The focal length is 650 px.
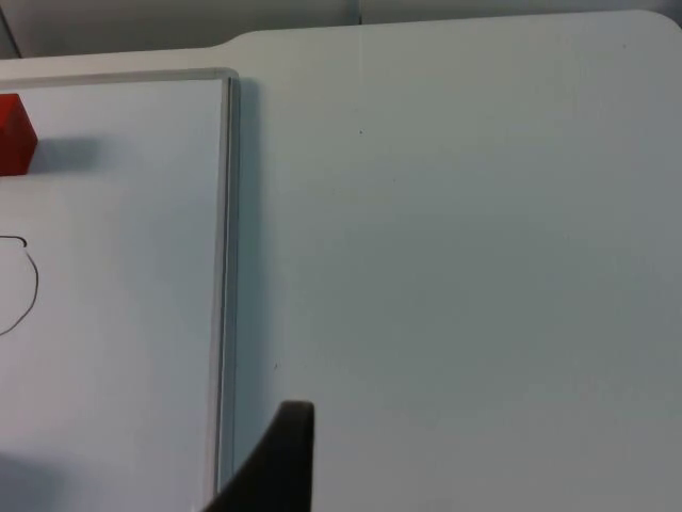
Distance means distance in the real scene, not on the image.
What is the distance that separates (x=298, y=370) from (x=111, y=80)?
1.274 ft

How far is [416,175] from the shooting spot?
56.3cm

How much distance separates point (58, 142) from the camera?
588mm

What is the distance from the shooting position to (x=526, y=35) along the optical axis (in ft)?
2.312

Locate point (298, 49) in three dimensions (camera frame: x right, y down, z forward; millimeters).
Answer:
(-43, -239, 694)

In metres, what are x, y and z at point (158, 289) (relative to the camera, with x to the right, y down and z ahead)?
(-0.133, 0.011, 0.479)

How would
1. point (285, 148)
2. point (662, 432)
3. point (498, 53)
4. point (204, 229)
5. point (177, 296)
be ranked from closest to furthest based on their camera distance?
point (662, 432), point (177, 296), point (204, 229), point (285, 148), point (498, 53)

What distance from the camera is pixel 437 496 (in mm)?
381

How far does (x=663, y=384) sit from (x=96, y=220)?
43.3 centimetres

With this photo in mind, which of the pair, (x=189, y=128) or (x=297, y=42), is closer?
(x=189, y=128)

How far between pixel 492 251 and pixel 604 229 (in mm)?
93

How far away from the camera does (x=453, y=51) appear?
0.687 meters

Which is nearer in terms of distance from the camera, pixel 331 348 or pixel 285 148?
pixel 331 348

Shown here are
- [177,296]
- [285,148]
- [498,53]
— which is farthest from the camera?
[498,53]

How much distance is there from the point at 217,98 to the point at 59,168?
0.527 ft

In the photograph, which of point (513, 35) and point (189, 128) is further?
point (513, 35)

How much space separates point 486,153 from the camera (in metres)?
0.580

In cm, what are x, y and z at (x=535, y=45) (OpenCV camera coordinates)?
(20.7, -24.2, 69.2)

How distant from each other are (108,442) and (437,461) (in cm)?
20.2

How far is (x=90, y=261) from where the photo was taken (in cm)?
49.6

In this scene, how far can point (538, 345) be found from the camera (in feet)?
1.470

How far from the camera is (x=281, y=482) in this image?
8.5 cm

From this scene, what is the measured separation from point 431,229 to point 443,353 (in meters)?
0.118
